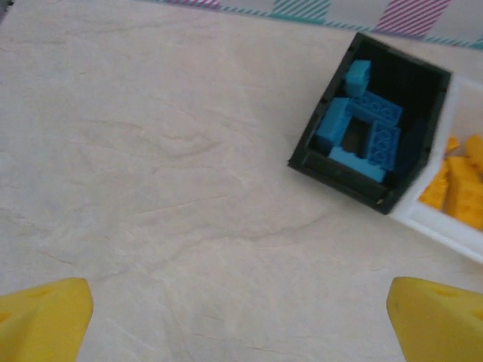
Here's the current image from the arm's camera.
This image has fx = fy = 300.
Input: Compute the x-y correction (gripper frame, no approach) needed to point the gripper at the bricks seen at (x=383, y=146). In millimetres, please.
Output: 176mm to the right, 45mm down
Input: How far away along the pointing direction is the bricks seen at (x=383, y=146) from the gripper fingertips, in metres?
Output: 0.268m
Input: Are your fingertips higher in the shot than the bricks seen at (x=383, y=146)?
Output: no
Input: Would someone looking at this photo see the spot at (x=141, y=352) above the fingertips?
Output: no
